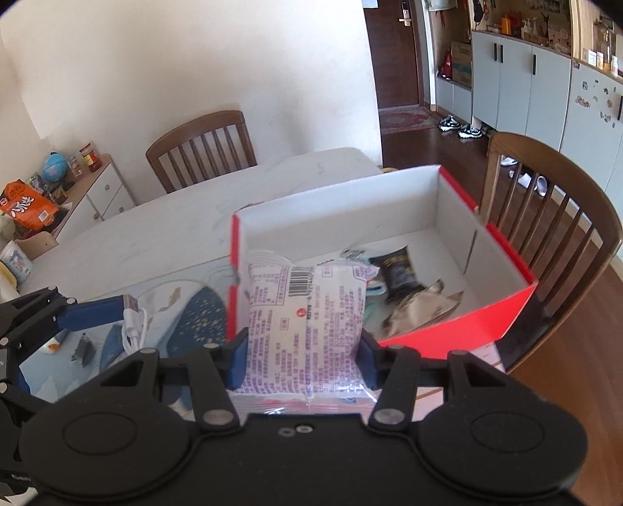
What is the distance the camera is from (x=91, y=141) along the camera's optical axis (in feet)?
3.367

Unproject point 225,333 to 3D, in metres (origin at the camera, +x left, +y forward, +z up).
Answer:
(0.105, 0.369, -0.089)

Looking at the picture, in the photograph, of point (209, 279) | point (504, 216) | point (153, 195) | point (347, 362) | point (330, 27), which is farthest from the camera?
point (153, 195)

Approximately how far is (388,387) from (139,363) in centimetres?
7.7

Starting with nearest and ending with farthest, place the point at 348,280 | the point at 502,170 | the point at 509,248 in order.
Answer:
1. the point at 348,280
2. the point at 509,248
3. the point at 502,170

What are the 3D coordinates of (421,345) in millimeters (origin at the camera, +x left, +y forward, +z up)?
(-98, 225, -67)

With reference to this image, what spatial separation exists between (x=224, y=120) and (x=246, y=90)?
168mm

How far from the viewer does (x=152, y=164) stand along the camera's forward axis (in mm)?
1063

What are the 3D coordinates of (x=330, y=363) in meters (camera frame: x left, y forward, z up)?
(-0.011, 0.117, -0.041)

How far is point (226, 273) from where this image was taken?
1.456ft

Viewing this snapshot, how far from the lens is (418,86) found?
2.513 meters

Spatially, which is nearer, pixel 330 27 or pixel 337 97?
pixel 330 27

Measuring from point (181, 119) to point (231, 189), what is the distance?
0.779m

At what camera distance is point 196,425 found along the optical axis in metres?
0.052

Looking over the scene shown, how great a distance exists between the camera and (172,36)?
805 mm

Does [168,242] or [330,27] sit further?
[330,27]

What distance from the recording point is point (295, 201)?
35.6cm

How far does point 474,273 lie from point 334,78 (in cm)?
112.4

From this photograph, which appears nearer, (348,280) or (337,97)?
(348,280)

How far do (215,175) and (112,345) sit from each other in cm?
102.7

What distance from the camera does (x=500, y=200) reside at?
1502 mm

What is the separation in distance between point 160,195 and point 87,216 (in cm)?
46.2

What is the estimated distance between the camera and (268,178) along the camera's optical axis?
613 mm
